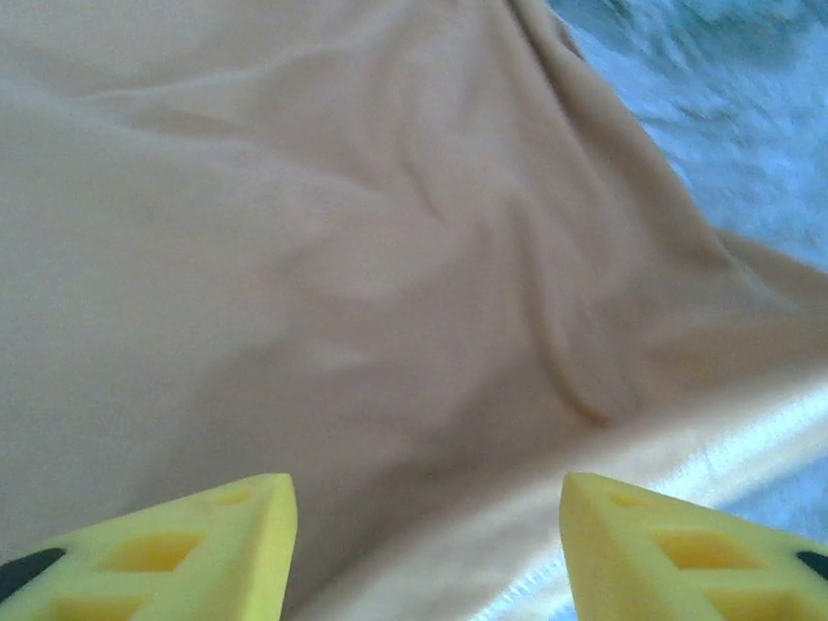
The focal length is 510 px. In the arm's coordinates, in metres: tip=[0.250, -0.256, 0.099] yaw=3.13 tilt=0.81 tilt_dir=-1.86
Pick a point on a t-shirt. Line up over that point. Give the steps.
T-shirt: at (362, 259)
Spot straight below the gripper: (359, 493)
Error right in the picture ~ -0.003 m
Error up in the picture ~ 0.082 m
Picture right, in the arm's axes = (cos(yaw), sin(yaw)) = (cos(3.13), sin(3.13)) = (-1.000, 0.012)
Picture up, in the arm's axes = (-sin(yaw), cos(yaw)) = (-0.012, -1.000)
Move = error right * picture right + error up * picture up = -0.003 * (-1.000, 0.012) + 0.082 * (-0.012, -1.000) = (0.002, -0.082) m
Goal = tip + move = (0.250, -0.256) + (0.002, -0.082) = (0.252, -0.338) m
Length of the move = sqrt(0.002**2 + (-0.082)**2) = 0.082 m
Lined up before the move (within 0.02 m)? 0.082 >= 0.02, so no
